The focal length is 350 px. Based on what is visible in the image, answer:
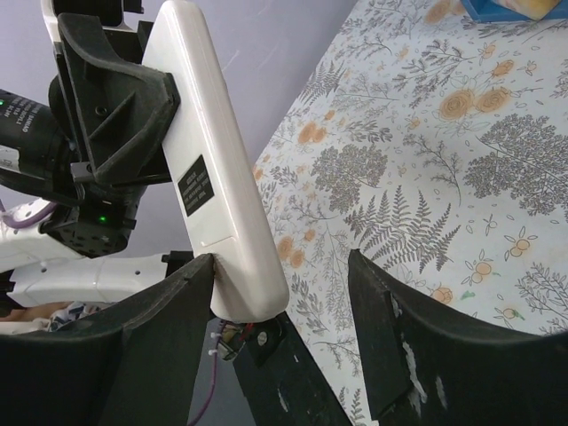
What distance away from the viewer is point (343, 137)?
53.6 centimetres

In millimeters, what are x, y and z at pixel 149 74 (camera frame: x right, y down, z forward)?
(-57, -60, 145)

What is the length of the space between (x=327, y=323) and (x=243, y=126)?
0.468 m

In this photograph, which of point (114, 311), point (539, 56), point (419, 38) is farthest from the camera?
point (419, 38)

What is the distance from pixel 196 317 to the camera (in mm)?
122

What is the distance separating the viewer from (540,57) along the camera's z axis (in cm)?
33.9

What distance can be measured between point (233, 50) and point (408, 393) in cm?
69.6

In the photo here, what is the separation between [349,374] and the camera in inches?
14.44

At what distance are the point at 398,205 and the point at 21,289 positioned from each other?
18.73 inches

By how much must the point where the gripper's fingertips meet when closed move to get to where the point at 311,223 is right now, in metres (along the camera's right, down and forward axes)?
(0.042, -0.010, 0.366)

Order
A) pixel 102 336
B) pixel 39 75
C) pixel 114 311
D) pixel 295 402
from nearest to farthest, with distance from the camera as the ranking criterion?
pixel 102 336
pixel 114 311
pixel 295 402
pixel 39 75

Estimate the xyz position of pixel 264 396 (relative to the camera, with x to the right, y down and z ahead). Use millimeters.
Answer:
(-25, 234, 451)

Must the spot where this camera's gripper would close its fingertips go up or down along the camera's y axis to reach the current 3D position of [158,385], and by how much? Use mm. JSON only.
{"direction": "down", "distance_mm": 23}

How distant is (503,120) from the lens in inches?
13.51

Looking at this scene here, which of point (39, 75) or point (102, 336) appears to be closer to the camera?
point (102, 336)

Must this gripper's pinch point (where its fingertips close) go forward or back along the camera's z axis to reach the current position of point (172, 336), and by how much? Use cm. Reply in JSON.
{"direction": "back", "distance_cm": 5.3}

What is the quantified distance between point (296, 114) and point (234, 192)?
0.589m

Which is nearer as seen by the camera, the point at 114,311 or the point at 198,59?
the point at 114,311

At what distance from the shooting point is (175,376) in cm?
9.9

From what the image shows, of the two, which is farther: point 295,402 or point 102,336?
point 295,402

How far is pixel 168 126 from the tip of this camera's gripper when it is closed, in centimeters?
7.7

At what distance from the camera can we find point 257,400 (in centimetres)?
45.8

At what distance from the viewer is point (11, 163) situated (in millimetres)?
251

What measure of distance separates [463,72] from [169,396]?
451 mm

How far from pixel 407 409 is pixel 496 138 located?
13.43 inches

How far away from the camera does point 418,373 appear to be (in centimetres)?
7.4

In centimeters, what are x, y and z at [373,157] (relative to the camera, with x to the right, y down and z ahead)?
(11.9, -8.0, 46.8)
